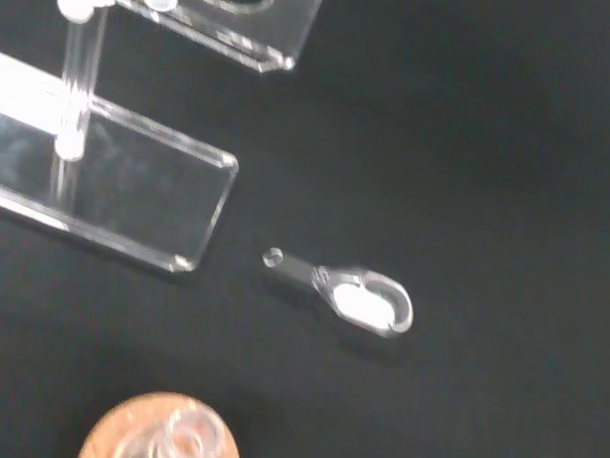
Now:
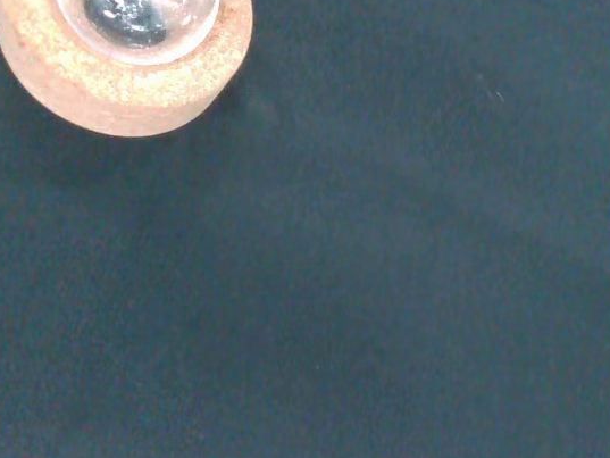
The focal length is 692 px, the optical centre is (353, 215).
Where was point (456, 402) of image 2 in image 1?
out of view
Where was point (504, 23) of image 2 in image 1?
[435, 411]
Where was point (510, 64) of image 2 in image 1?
[443, 445]
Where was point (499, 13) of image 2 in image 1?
[430, 404]
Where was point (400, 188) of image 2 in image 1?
out of view
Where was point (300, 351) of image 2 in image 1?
out of view
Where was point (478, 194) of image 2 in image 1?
out of view
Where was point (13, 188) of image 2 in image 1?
out of view
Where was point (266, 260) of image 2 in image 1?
out of view
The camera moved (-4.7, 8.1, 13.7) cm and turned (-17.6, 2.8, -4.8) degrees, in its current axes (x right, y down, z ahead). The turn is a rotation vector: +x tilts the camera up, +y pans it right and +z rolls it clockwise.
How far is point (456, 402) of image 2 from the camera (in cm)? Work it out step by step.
In image 1: out of view, so can't triangulate
Depth by eye ≈ 28.3 cm
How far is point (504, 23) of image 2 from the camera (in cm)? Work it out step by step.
In image 1: (435, 411)
Lens distortion: small
Without the rotation = (435, 411) rotated by (17.6, -2.8, 4.8) degrees = (391, 198)
Shift in y = 198 - 23 = 175 px
Pixels from centre = 198 - 215 = -17 px
Depth = (focal length · move down - pixels from centre · move ahead) / shift = (692 · 8.1 - (-17) · 13.7) / 175 = (5605.2 - (-232.9)) / 175 = 5838.1 / 175 = 33.4 cm
